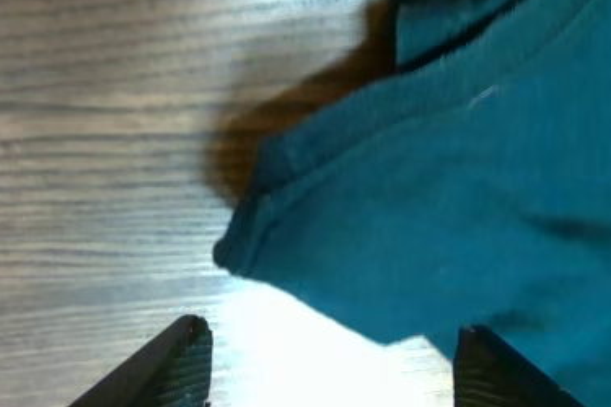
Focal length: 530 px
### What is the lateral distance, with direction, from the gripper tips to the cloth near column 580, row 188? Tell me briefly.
Roughly 8.7 cm to the right.

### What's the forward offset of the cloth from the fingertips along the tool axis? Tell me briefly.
Approximately 9.2 cm.

